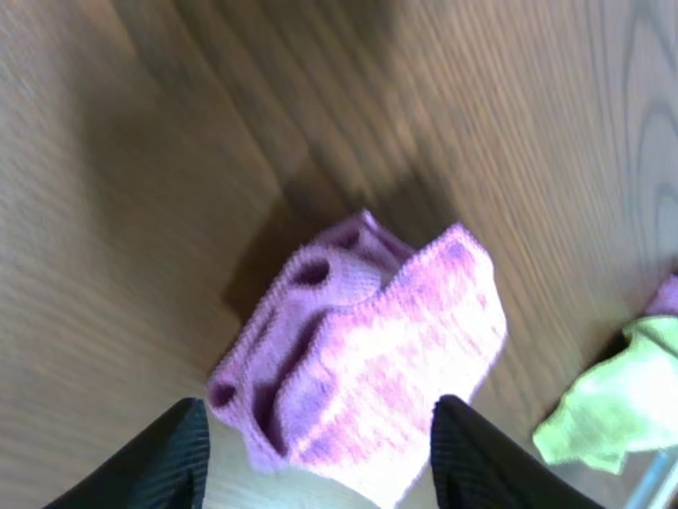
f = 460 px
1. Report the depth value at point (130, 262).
15.8 cm
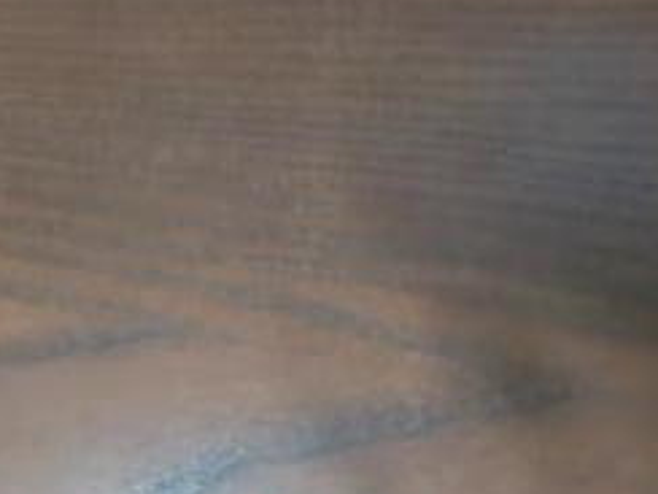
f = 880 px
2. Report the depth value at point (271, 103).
24.5 cm
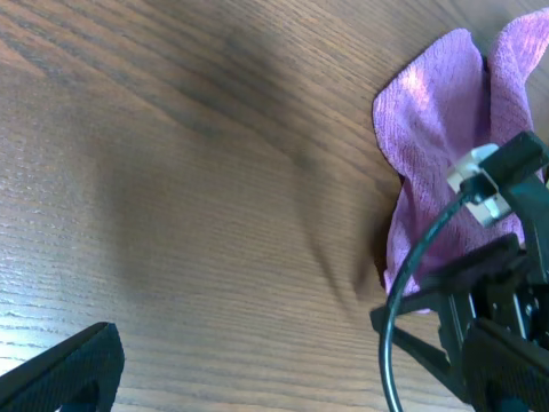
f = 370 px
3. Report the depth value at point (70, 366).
7.6 cm
